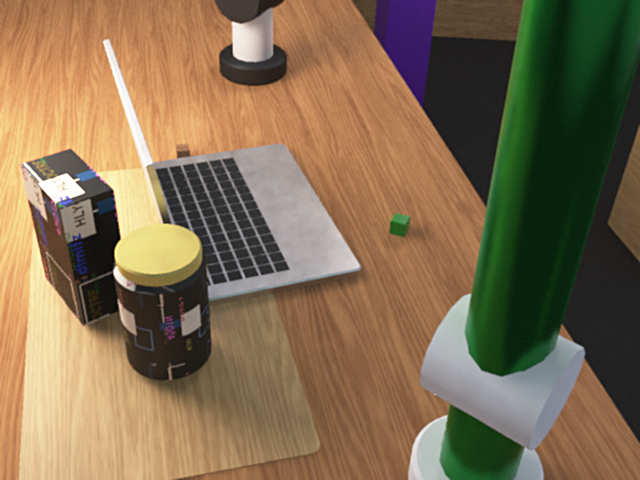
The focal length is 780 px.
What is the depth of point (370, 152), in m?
1.166
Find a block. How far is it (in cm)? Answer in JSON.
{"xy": [399, 224], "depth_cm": 99.0}
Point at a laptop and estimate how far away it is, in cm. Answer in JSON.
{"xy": [245, 215], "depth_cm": 100.0}
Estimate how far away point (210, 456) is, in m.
0.717
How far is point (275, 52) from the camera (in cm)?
135.7
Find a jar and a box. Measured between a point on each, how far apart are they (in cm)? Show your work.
Jar: at (163, 301), depth ≈ 71.7 cm
Box: at (75, 232), depth ≈ 77.5 cm
Gap across the image ≈ 11.9 cm
Depth gap = 77.5 - 71.7 = 5.8 cm
Straight-line distance = √(gap across the image² + depth gap²) = √(11.9² + 5.8²) = 13.2 cm
